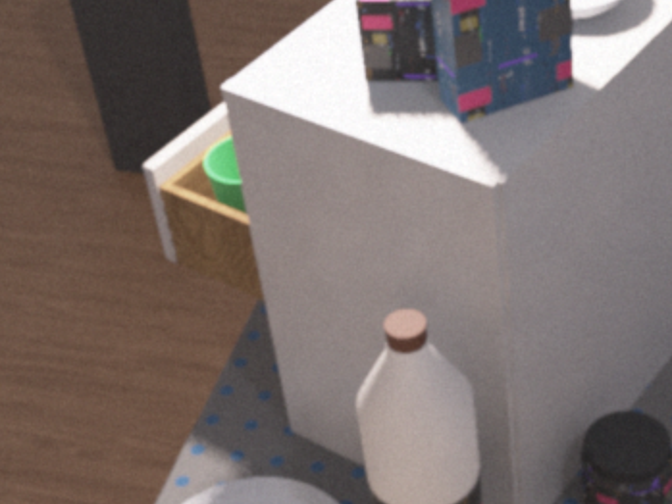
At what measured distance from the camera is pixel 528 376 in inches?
48.63

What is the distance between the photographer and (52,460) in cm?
277.8

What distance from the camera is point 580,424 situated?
53.46 inches

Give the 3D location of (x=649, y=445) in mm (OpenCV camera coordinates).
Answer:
(262, 162, 1279)

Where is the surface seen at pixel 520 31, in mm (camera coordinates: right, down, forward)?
(134, -160, 1121)

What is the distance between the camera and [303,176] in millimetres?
1225

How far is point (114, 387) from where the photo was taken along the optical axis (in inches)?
114.28

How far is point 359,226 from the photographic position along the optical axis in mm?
1217

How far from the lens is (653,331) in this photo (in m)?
1.427

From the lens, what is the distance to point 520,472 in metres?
1.287

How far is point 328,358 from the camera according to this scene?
135.9 centimetres
